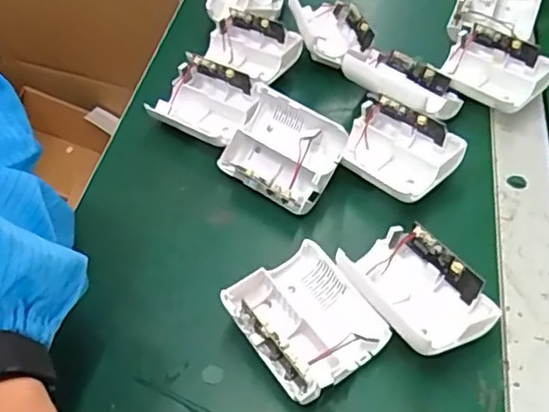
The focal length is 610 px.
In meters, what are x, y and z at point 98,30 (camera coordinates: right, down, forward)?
(-0.281, -0.280, 0.974)

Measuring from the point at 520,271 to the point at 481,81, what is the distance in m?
0.17

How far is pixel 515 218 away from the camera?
0.42m

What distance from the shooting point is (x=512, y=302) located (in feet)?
1.24

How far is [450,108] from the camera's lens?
1.576 feet

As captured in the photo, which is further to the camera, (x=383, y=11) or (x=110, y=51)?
(x=110, y=51)

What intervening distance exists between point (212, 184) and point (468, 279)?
198 mm

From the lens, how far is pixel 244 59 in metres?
0.53

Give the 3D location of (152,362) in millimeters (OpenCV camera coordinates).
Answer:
(-73, 94, 364)

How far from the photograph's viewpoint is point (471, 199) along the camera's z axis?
0.44 m

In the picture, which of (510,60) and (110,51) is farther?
(110,51)

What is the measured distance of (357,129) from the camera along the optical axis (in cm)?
46.2

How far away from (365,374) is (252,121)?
210 mm

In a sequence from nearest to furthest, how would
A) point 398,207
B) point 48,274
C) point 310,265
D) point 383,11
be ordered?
point 48,274
point 310,265
point 398,207
point 383,11

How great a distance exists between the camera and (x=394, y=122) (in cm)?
46.5

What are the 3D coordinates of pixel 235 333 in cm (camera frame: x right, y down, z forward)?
(-2.4, 7.8, 37.2)

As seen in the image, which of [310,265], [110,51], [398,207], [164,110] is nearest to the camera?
[310,265]

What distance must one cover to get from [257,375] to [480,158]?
241 millimetres

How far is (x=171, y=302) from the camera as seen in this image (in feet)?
1.28

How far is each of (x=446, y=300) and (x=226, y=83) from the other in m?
0.25

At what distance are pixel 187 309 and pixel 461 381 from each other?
6.69 inches

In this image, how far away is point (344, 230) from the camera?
0.44 metres
